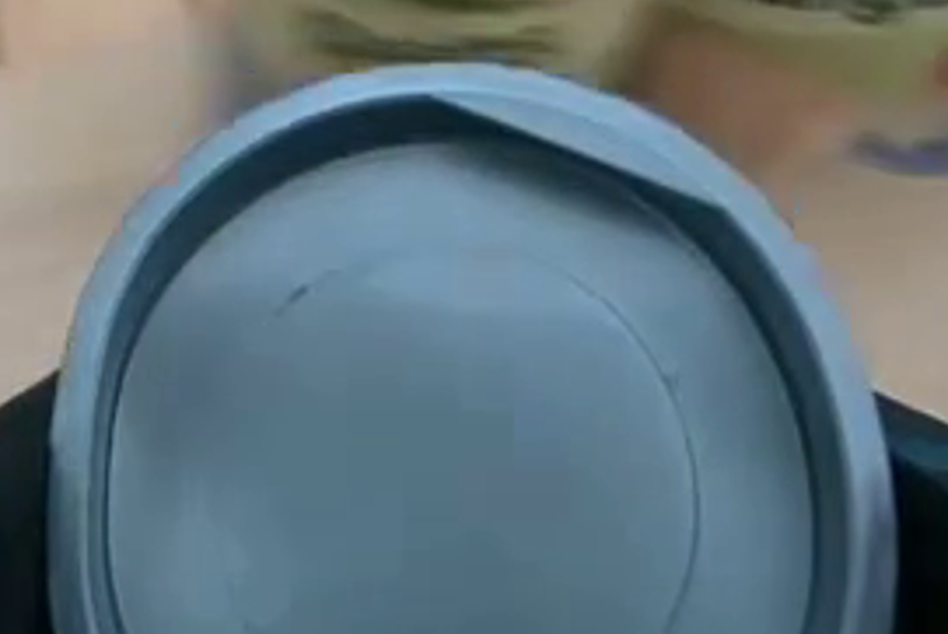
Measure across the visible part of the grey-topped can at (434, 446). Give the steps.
Real size ≈ 6.3 cm
Opposite edges: (50, 446), (886, 446)
Size in the image = 886 − 50 = 836 px
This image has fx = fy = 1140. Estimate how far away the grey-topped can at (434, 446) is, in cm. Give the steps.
Distance = focal length × real size / size in the image = 1140 × 6.3 / 836 = 8.6 cm
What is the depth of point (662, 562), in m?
0.089
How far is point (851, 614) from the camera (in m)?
0.080
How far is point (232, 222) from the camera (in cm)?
9.7
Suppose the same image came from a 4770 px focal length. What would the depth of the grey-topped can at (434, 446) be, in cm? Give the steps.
Distance = focal length × real size / size in the image = 4770 × 6.3 / 836 = 35.9 cm
